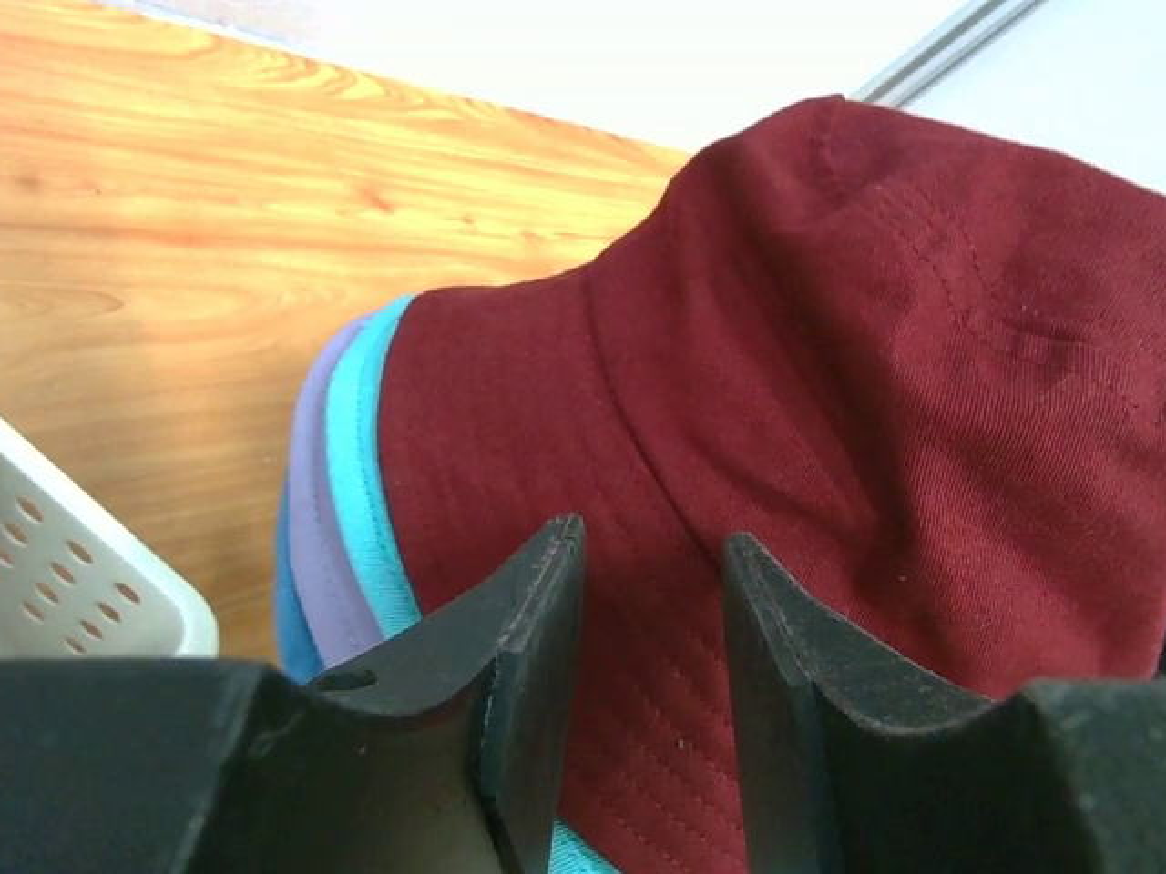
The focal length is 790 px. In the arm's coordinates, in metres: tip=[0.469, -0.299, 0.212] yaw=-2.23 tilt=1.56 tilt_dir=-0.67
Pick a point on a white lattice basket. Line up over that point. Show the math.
White lattice basket: at (11, 572)
Spot straight below the gripper: (651, 542)
Gap right in the picture: about -0.092 m
Gap up in the picture: about 0.021 m, after correcting for the viewing angle (in raw pixels, the point is below the landing spot)
Picture right, in the arm's axes = (cos(yaw), sin(yaw)) = (cos(-2.23), sin(-2.23)) = (-0.612, -0.790)
Picture up, in the arm's axes = (-sin(yaw), cos(yaw)) = (0.790, -0.612)
Move = gap right * picture right + gap up * picture up = -0.092 * (-0.612, -0.790) + 0.021 * (0.790, -0.612) = (0.073, 0.060) m
Target = tip + move = (0.469, -0.299) + (0.073, 0.060) = (0.542, -0.239) m
Distance to move = sqrt(0.073^2 + 0.060^2) = 0.094 m
Lined up already (within 0.02 m)? 0.094 >= 0.02, so no
